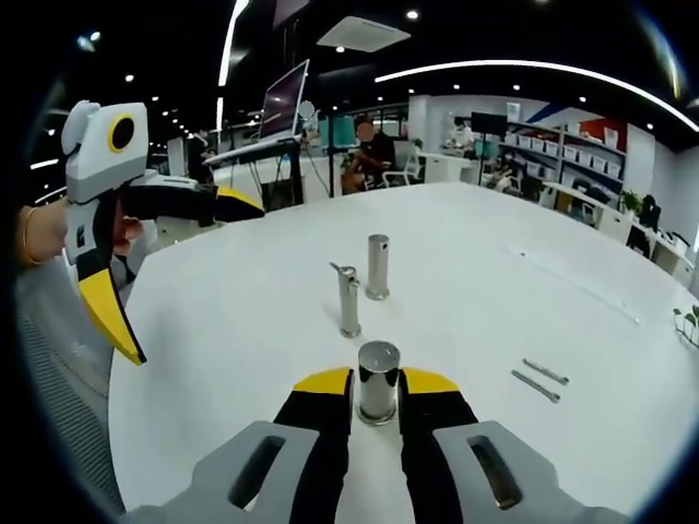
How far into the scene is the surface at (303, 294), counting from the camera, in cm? roughly 24.2 centimetres
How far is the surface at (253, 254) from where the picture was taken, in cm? roughly 32.4 centimetres
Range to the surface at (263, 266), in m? roughly 0.291 metres
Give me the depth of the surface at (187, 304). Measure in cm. roughly 21.6 centimetres
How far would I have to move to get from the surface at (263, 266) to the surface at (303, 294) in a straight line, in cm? roughly 9.0 centimetres
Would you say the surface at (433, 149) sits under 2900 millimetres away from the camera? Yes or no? no
